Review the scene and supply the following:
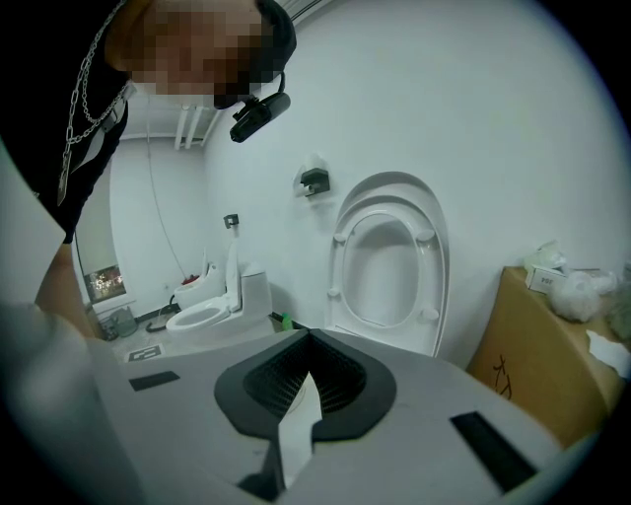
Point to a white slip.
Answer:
(296,434)

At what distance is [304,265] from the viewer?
93.0 cm

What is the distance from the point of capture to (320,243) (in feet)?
2.658

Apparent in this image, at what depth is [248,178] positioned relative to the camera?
3.669ft

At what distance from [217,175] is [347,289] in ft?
6.780

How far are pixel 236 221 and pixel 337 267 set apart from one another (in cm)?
132.0

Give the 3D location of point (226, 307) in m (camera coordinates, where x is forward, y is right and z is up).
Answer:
(0.828, -0.553, -0.324)

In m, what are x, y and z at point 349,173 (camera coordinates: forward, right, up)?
(0.613, 0.156, 0.371)

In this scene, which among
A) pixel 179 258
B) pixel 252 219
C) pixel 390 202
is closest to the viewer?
pixel 390 202

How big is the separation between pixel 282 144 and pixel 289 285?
96.1cm

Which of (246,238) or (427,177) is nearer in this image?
(427,177)

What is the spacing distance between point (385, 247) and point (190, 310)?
46.53 inches

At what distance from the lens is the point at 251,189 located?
1123mm

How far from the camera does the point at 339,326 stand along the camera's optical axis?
1.657ft

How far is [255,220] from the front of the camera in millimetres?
1173

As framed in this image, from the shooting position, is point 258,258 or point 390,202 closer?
point 390,202

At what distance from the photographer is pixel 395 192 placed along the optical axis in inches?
15.62

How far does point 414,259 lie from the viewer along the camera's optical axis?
366mm
